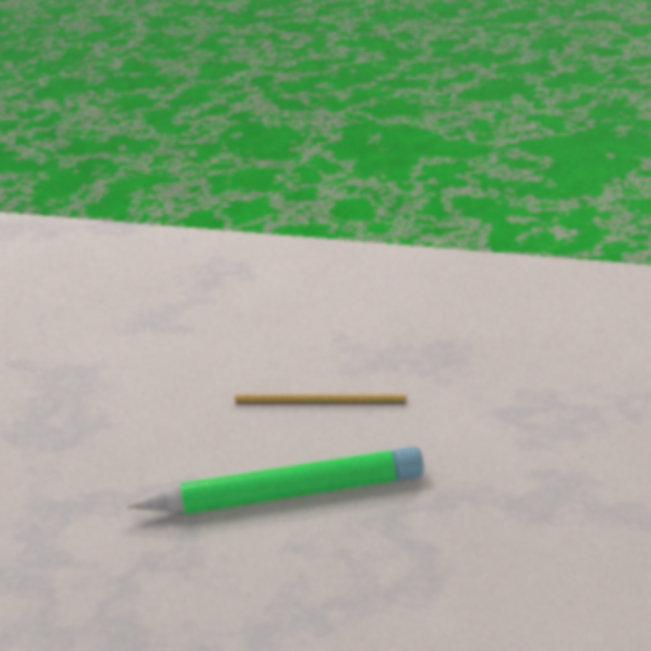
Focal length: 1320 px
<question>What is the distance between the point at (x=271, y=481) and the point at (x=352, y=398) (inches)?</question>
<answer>About 2.4 inches</answer>
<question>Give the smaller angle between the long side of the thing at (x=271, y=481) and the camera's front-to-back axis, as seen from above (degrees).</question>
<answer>About 84 degrees</answer>
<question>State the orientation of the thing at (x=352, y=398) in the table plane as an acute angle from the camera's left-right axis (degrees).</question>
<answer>About 8 degrees</answer>
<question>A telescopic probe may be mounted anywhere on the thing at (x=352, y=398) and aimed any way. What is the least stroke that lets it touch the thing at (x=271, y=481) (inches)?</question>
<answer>About 1.4 inches</answer>
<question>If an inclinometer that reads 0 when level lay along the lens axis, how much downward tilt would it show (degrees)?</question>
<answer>About 28 degrees</answer>
